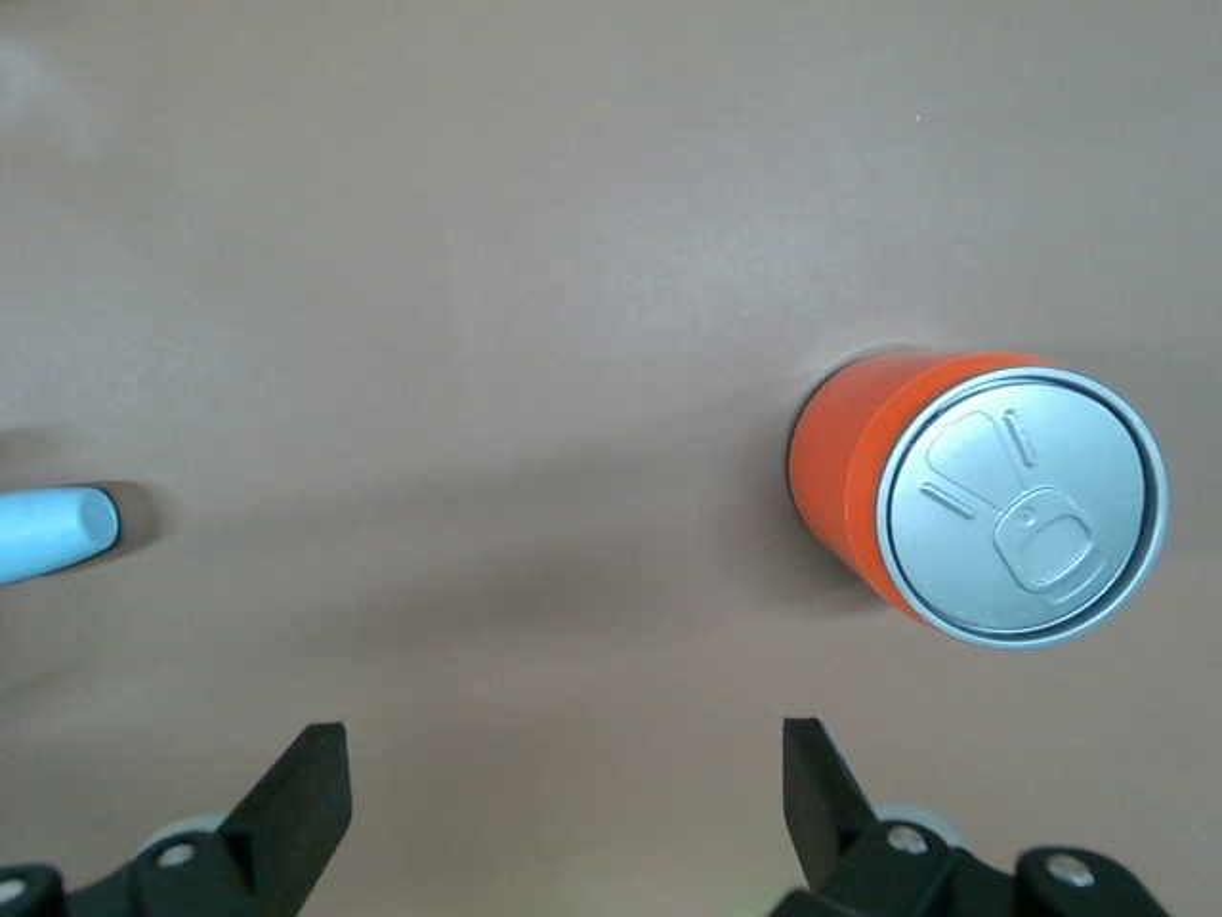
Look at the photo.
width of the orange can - 0.164 metres
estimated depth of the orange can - 0.421 metres
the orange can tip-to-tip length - 0.246 metres
